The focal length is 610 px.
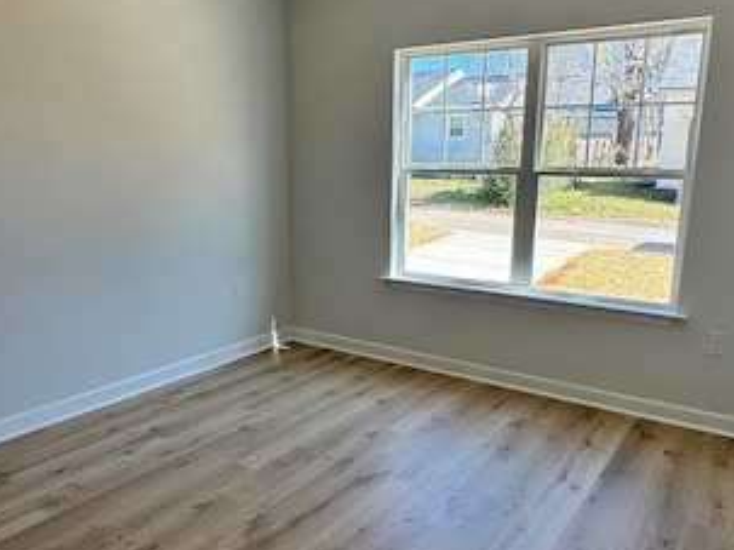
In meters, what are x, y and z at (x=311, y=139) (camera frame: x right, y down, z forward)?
(-0.38, -0.92, 4.23)

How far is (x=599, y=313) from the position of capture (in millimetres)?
3285

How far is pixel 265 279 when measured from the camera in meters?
4.33

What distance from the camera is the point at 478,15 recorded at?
11.4 ft

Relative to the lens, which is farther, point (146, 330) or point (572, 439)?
point (146, 330)

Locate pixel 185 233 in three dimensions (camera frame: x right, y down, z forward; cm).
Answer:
(-109, -24, 372)

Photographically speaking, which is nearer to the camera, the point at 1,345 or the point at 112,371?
the point at 1,345

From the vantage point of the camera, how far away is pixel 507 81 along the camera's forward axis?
3.52 metres

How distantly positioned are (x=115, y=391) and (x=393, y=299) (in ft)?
5.80

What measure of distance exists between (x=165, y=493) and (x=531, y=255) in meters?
2.28

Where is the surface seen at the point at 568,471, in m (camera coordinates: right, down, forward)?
(0.88, 0.86, 2.66)

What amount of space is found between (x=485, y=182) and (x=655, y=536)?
212cm

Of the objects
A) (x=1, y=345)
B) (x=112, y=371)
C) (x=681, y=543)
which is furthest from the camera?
(x=112, y=371)

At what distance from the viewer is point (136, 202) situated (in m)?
3.42

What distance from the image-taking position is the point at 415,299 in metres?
3.95

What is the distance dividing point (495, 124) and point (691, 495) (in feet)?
7.15

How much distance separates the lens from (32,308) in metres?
3.01

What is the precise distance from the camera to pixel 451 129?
376 centimetres

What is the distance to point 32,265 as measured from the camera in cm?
299

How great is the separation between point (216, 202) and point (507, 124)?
71.9 inches

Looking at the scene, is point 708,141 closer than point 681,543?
No

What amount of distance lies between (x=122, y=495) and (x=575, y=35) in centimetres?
306

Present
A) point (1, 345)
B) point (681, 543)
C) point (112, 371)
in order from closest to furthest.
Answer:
point (681, 543), point (1, 345), point (112, 371)
